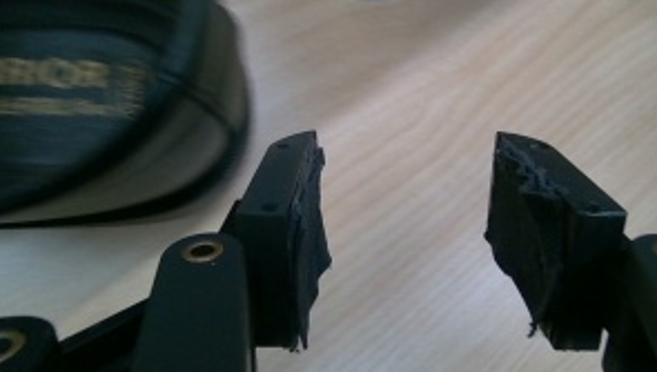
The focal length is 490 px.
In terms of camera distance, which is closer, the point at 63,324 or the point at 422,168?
the point at 63,324

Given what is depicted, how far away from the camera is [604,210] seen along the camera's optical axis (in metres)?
0.071

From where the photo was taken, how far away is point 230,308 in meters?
0.063

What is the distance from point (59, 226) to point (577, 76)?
24.9 cm

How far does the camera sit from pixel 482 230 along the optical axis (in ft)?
0.730

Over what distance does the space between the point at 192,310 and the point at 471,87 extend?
19.7 centimetres

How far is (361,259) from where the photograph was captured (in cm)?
20.6

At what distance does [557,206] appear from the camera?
0.077m

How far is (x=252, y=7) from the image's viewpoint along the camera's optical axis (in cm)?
20.4

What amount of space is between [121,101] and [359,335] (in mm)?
128

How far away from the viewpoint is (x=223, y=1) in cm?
20.1

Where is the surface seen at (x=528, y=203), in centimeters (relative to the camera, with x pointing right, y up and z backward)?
(3.6, -0.3, -8.5)

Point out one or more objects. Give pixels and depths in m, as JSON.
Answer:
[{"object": "black shoe", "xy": [54, 65], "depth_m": 0.148}]

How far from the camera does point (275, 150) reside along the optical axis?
100 mm

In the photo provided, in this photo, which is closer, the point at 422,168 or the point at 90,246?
the point at 90,246

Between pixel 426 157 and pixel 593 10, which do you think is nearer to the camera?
pixel 426 157

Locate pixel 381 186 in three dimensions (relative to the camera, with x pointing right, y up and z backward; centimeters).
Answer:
(2.4, 0.0, -21.2)

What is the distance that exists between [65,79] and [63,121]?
13 millimetres
